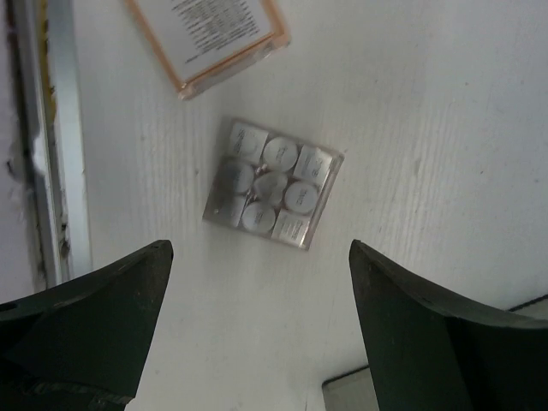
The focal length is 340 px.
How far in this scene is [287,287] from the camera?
233 mm

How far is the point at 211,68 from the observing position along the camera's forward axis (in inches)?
7.27

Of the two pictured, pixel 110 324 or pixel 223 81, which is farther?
pixel 223 81

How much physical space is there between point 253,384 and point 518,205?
22.8 centimetres

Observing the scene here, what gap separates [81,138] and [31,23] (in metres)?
0.067

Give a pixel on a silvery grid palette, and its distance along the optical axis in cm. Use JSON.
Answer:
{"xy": [272, 184], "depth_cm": 20.7}

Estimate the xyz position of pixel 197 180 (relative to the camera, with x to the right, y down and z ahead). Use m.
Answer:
(-0.048, -0.019, 0.211)

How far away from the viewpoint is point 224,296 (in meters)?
0.233

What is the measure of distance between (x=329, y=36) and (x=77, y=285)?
0.587 feet

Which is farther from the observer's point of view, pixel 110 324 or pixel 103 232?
pixel 103 232

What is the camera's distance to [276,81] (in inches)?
7.77

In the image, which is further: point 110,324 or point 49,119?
point 49,119

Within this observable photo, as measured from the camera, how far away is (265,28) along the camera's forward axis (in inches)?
7.13

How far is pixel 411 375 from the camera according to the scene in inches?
3.33

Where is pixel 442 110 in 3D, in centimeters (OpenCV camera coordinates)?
(10.4, -6.2, 20.5)

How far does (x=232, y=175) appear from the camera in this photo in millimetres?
201

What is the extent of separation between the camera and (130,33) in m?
0.188

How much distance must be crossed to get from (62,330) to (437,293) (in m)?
0.091
